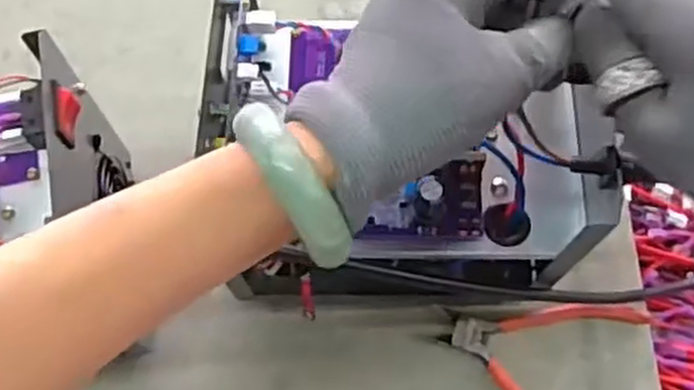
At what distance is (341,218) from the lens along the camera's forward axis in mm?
287

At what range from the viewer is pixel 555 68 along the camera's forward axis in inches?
12.41

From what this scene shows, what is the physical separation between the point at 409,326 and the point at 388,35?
297mm

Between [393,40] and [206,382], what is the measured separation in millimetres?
331

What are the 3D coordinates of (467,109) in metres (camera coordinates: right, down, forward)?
(0.044, -0.032, 0.286)

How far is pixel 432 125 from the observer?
0.933 feet

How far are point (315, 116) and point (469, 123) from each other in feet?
0.187

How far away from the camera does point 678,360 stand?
1.943 ft

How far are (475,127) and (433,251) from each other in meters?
0.154

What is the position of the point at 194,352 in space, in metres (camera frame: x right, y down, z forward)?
(-0.104, 0.107, 0.541)

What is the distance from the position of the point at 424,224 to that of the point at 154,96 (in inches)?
11.31

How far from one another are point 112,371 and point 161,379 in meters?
0.033

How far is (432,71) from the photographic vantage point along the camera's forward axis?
283 mm

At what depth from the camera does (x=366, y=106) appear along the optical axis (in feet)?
0.926

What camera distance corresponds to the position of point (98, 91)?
613 millimetres

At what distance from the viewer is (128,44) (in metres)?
0.628

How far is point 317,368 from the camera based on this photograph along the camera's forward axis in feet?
1.794

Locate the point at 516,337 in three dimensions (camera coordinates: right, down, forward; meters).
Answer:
(0.117, 0.097, 0.546)
